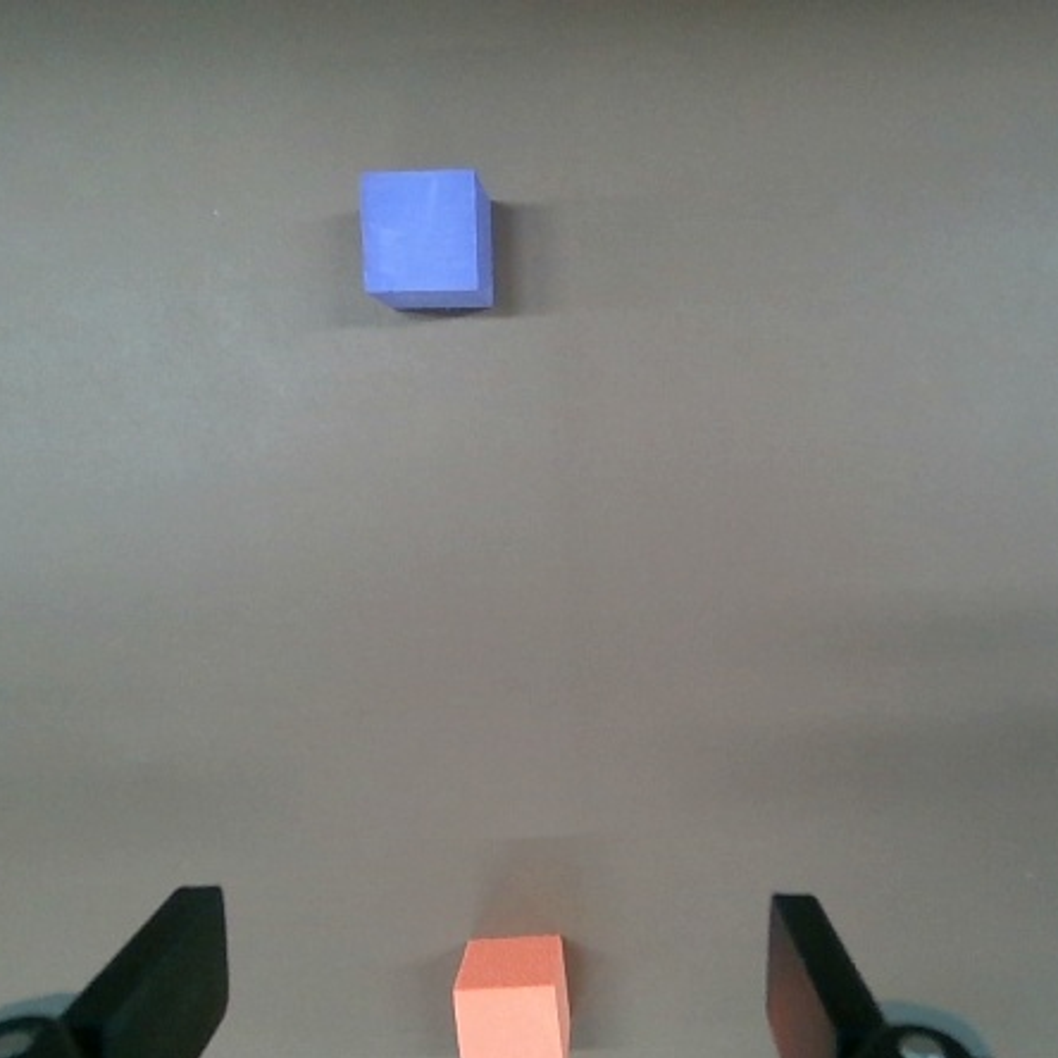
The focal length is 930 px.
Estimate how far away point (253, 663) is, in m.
0.566
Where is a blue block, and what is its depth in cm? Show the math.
Location: (425, 220)
Opposite edges: (426, 172), (426, 308)
Span in the image = 308 - 172 = 136 px
Physical span ≈ 6.8 cm
Distance = focal length * physical span / span in the image = 930 * 6.8 / 136 = 46.5 cm
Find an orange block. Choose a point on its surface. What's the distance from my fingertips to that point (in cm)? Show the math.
Where the fingertips would meet: at (505, 911), depth ≈ 16.4 cm
Orange block: at (508, 987), depth ≈ 52.9 cm
Ahead = object depth - fingertip depth = 52.9 - 16.4 = 36.5 cm
Right of the fingertips ≈ -2.2 cm
Down from the fingertips ≈ 17.8 cm
Total distance = sqrt(ahead^2 + right^2 + down^2) = sqrt(36.5^2 + (-2.2)^2 + 17.8^2) = 40.7 cm
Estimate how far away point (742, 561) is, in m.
0.544
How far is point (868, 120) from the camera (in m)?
0.507
